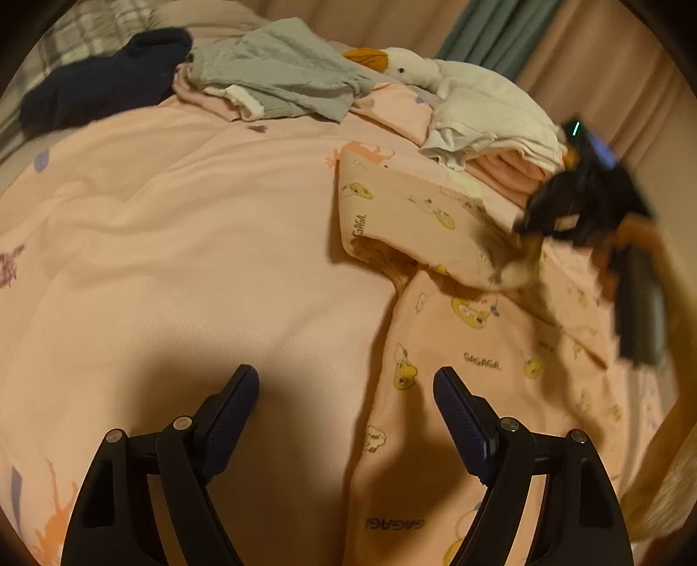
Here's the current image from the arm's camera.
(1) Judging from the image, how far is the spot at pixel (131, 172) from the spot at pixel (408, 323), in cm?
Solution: 23.7 cm.
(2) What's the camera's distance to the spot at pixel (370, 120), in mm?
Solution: 372 mm.
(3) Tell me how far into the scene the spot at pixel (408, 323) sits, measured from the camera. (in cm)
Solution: 15.4 cm.
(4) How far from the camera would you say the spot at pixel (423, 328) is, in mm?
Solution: 157 mm.
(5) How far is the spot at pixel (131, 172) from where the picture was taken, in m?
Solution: 0.144 m.
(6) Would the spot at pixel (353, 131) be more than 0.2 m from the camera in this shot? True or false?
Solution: True.
